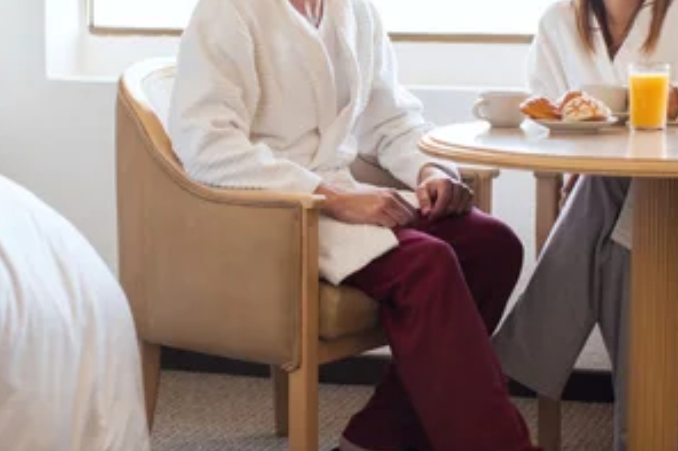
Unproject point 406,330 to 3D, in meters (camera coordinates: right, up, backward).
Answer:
(0.12, -0.19, -2.90)

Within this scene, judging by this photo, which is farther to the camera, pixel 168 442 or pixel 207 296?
pixel 168 442

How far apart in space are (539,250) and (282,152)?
2.10 feet

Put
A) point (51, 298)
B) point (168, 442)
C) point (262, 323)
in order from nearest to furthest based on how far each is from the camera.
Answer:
point (51, 298), point (262, 323), point (168, 442)

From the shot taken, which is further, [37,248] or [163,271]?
[163,271]

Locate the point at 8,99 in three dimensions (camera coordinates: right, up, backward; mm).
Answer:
(-864, 329, -4209)

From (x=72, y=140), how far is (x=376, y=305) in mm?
1449

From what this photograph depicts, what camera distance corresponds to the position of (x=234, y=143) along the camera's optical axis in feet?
9.77

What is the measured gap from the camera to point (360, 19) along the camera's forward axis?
3313 millimetres

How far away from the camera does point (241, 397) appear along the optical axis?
156 inches

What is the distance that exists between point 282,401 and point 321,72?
0.80m

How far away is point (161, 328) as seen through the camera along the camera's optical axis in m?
3.09

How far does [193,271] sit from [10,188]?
0.62 metres

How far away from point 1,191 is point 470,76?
1.92 meters

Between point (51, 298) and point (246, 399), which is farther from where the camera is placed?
point (246, 399)

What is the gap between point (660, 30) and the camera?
3.20m

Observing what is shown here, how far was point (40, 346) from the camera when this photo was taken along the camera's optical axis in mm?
2235

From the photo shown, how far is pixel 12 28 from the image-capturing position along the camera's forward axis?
418cm

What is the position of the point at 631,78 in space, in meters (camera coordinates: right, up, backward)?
(0.52, 0.26, -2.88)

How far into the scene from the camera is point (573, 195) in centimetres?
324

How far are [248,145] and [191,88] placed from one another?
0.52 feet

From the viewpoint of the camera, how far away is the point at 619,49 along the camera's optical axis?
3244 millimetres

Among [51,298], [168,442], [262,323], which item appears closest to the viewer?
[51,298]
